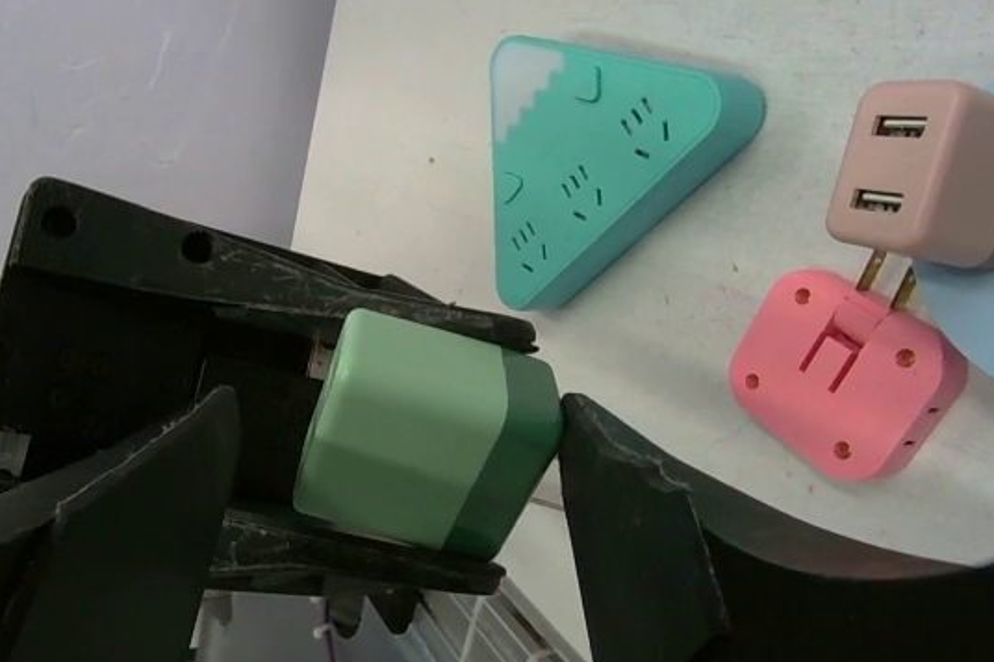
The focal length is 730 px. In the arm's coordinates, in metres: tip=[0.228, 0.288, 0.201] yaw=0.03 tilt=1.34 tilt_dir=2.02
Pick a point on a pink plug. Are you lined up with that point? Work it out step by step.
Pink plug: pixel (844, 375)
Where the gripper would land, going straight down: (860, 440)
Error right in the image ≈ -0.005 m
Error up in the image ≈ 0.022 m
Image right, in the arm's axes = (cos(yaw), sin(yaw)) = (cos(0.03), sin(0.03)) = (1.000, 0.030)
Image up, in the arm's axes = (-sin(yaw), cos(yaw)) = (-0.030, 1.000)
Move = error right * image right + error up * image up = -0.005 * (1.000, 0.030) + 0.022 * (-0.030, 1.000) = (-0.006, 0.022) m
New position = tip + move = (0.228, 0.288) + (-0.006, 0.022) = (0.222, 0.310) m
Distance to move = sqrt((-0.006)^2 + 0.022^2) = 0.023 m
Lined up (within 0.02 m)? 0.023 >= 0.02, so no
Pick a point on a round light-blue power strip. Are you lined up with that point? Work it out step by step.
Round light-blue power strip: pixel (972, 301)
Where the gripper would land, going straight down: (860, 440)
Error right in the image ≈ 0.042 m
Error up in the image ≈ 0.035 m
Image right, in the arm's axes = (cos(yaw), sin(yaw)) = (cos(0.03), sin(0.03)) = (1.000, 0.030)
Image up, in the arm's axes = (-sin(yaw), cos(yaw)) = (-0.030, 1.000)
Move = error right * image right + error up * image up = 0.042 * (1.000, 0.030) + 0.035 * (-0.030, 1.000) = (0.041, 0.036) m
New position = tip + move = (0.228, 0.288) + (0.041, 0.036) = (0.269, 0.324) m
Distance to move = sqrt(0.041^2 + 0.036^2) = 0.055 m
Lined up (within 0.02 m)? 0.055 >= 0.02, so no
